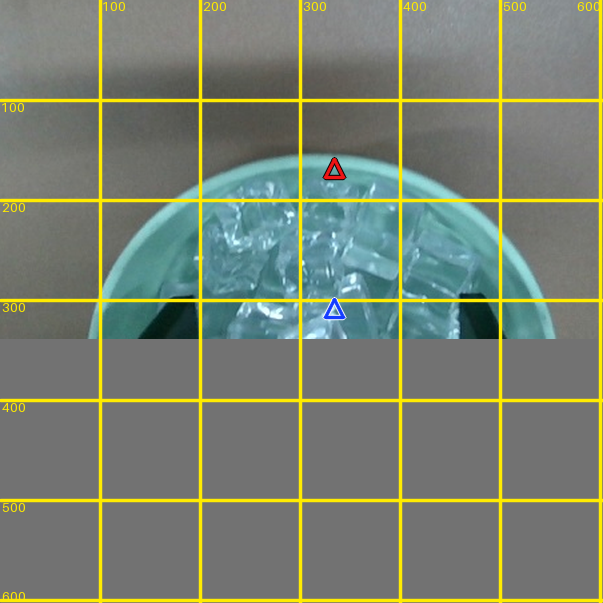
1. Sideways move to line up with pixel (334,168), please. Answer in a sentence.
The left/right gap between the gripper fingers and pixel (334,168) measures 0.3 centimeters to the right.
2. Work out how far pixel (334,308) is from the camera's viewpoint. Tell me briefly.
The range from the camera to pixel (334,308) is 17.4 centimeters.
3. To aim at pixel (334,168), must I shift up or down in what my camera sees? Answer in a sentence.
Going by the hand-eye camera, the hand must shift toward pixel (334,168) up.
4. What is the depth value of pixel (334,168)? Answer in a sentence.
The distance from the camera to pixel (334,168) comes out to 14.9 centimeters.
